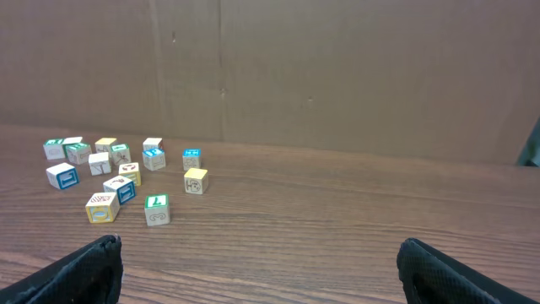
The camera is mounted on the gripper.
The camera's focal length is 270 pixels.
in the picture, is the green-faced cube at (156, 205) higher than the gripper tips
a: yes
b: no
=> a
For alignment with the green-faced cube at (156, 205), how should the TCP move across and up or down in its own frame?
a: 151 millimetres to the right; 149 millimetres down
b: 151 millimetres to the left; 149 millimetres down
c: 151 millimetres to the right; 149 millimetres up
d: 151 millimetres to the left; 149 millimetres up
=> b
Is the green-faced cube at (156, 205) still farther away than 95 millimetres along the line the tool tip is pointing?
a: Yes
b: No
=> a
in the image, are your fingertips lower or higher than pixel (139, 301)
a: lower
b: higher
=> b
